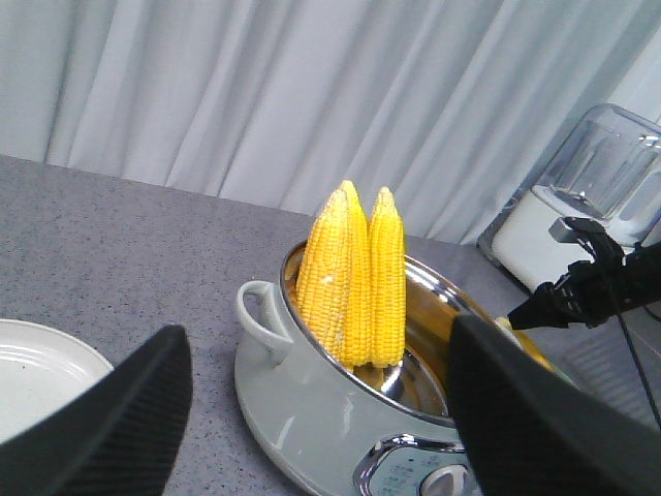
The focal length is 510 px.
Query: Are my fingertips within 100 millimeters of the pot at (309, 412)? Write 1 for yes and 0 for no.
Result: 0
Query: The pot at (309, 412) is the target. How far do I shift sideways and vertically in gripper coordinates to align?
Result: 3 millimeters to the left; 194 millimeters down
